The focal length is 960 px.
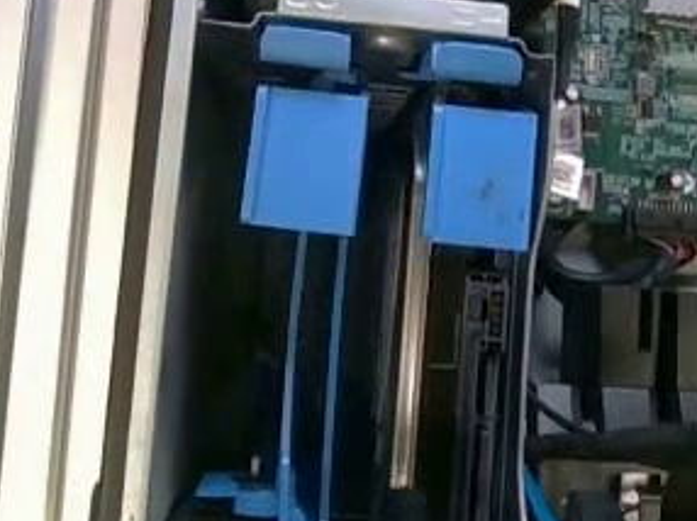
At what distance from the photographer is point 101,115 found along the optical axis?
334 millimetres

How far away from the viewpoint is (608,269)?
12.26 inches

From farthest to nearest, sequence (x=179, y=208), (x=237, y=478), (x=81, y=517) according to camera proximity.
(x=81, y=517) → (x=237, y=478) → (x=179, y=208)

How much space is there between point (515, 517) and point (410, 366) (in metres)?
0.034

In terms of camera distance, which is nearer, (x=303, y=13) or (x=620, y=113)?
(x=303, y=13)

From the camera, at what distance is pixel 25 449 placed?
1.109 ft

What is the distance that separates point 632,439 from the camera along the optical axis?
0.231 metres

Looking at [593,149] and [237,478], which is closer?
[237,478]

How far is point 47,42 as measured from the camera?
334mm

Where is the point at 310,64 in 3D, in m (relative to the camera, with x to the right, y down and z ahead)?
(-0.007, -0.036, 0.174)

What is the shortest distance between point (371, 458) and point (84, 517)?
0.169 meters

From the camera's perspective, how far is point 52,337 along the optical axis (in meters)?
0.337

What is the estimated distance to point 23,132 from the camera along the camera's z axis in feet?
1.097

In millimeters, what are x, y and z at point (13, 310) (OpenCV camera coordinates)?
(-112, 16, 337)

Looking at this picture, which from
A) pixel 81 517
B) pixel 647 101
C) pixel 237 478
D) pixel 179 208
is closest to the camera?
pixel 179 208

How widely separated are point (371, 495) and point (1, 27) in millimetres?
219

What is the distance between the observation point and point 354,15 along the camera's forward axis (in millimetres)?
177

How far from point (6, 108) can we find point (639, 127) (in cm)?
21.6

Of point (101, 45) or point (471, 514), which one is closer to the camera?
point (471, 514)

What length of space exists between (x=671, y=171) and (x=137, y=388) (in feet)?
0.693

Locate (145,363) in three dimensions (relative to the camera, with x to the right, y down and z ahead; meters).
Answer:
(-0.033, 0.016, 0.162)

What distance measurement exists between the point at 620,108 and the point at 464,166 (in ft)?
0.516

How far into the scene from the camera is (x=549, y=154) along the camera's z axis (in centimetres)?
18.0
